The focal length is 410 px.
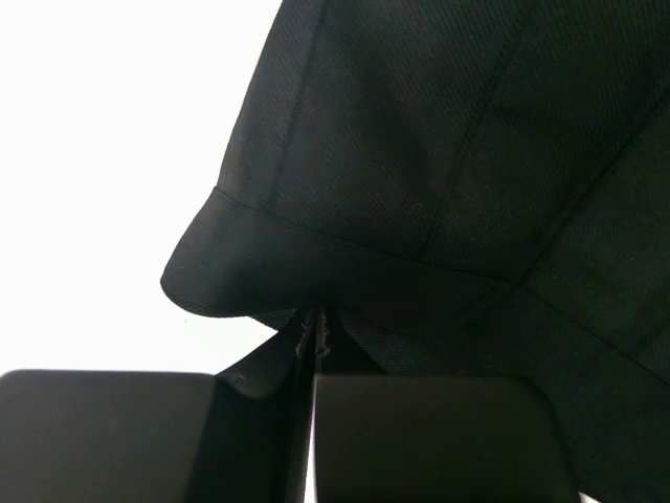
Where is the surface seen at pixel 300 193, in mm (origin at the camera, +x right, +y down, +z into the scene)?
(-10, -19, 123)

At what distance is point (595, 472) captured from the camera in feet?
0.488

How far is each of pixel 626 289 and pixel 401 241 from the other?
6.9 centimetres

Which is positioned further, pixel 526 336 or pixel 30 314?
pixel 30 314

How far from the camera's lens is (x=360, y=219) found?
12.5cm

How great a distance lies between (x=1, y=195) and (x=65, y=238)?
0.099 feet

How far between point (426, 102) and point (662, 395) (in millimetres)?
121

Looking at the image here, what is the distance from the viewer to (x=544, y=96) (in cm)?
10.4

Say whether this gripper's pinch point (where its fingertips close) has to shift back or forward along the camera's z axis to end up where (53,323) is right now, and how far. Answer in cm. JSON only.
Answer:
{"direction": "forward", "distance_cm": 3.7}

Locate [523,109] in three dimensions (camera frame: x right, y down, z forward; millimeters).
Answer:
(49, -38, 106)

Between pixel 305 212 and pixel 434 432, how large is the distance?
0.328 ft

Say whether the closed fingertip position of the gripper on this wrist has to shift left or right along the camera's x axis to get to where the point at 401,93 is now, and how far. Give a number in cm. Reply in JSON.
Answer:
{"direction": "right", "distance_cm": 2.4}

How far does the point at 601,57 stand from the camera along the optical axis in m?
0.099

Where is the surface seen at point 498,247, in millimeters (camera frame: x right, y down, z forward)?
(50, -2, 125)

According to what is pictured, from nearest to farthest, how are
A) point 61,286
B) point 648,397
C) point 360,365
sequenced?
point 360,365 → point 648,397 → point 61,286

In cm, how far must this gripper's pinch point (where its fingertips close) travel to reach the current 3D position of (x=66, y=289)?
11.4

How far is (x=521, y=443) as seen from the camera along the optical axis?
0.030 metres

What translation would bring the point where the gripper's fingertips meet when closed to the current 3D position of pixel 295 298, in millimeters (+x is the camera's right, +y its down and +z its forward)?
(-7, -3, -13)

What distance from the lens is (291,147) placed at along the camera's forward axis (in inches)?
4.66

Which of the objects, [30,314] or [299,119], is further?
[30,314]

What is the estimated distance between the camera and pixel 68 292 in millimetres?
177

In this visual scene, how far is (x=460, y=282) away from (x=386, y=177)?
0.138 feet

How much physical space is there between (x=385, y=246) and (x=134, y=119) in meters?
0.095

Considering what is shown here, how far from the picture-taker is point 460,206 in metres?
0.119

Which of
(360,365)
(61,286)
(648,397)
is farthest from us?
(61,286)

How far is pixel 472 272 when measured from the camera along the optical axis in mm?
130

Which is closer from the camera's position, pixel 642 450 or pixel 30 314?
pixel 642 450
